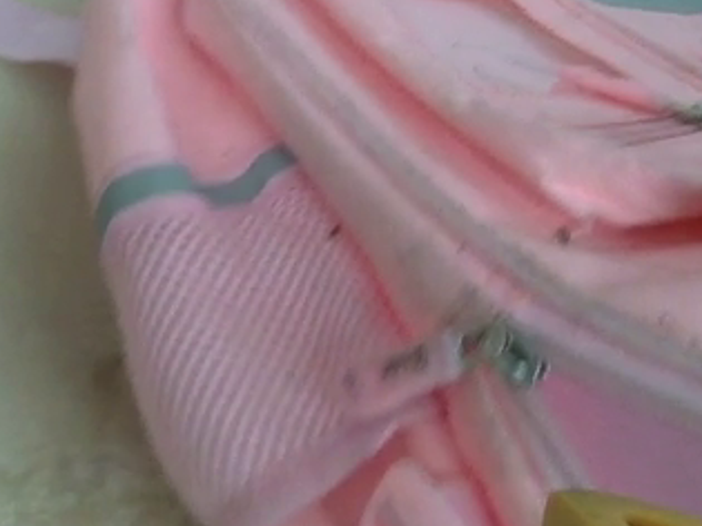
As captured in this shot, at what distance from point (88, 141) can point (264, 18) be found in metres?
0.06

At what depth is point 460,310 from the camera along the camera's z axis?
187mm

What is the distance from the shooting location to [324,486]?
18.7cm

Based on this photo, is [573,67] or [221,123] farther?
[573,67]

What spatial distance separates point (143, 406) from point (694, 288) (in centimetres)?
12.1

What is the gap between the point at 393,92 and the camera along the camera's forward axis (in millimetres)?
229

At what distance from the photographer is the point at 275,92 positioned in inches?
9.03

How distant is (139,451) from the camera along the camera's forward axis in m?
0.25

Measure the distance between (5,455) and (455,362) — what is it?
128 millimetres

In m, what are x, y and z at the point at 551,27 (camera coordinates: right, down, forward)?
(0.068, -0.081, 0.304)

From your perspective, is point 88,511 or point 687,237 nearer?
point 687,237

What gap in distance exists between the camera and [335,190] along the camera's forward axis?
0.711ft

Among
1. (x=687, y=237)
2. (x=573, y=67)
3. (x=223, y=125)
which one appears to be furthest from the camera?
(x=573, y=67)

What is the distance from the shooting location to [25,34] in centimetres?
28.0

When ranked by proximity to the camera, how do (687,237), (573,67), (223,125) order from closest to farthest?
1. (687,237)
2. (223,125)
3. (573,67)

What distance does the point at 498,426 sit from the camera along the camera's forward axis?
18.7cm

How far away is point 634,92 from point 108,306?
17.8 cm

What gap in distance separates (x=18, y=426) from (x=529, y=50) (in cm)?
19.9

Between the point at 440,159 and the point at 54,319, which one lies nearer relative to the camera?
the point at 440,159

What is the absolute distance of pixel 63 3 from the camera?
29.4 centimetres

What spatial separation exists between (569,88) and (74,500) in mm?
193

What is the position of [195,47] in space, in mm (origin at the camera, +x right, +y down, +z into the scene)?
(-46, -63, 249)

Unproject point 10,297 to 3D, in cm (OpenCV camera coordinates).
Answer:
(-10.0, 1.0, 24.6)
